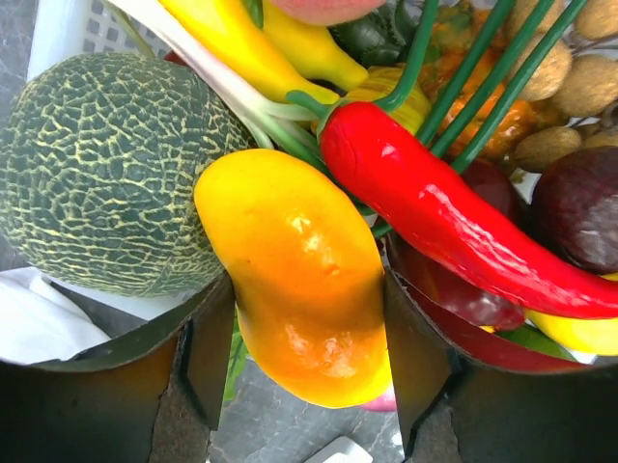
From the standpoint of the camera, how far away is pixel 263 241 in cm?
12.9

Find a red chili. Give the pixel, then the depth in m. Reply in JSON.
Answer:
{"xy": [435, 222], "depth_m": 0.132}

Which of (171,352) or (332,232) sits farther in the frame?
(332,232)

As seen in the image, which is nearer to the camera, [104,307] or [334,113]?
[334,113]

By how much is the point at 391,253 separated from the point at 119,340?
134 millimetres

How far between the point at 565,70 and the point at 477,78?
3.5 cm

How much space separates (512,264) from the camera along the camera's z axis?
0.133m

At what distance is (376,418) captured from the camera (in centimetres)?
37.6

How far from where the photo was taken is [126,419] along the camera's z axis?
60mm

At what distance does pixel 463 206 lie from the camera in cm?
13.2

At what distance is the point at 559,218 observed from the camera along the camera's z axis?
0.145 m

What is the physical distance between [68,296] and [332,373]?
1.039 ft

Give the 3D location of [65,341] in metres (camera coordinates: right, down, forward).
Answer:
(-0.218, 0.096, 0.328)

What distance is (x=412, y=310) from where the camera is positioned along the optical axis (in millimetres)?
101

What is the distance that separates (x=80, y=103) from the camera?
136 millimetres

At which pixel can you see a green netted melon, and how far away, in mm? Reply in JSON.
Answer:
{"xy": [106, 174], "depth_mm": 135}

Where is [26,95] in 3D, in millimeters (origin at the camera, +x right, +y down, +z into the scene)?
(-110, -53, 143)

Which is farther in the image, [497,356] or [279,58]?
[279,58]

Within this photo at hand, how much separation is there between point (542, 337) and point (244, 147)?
183 millimetres
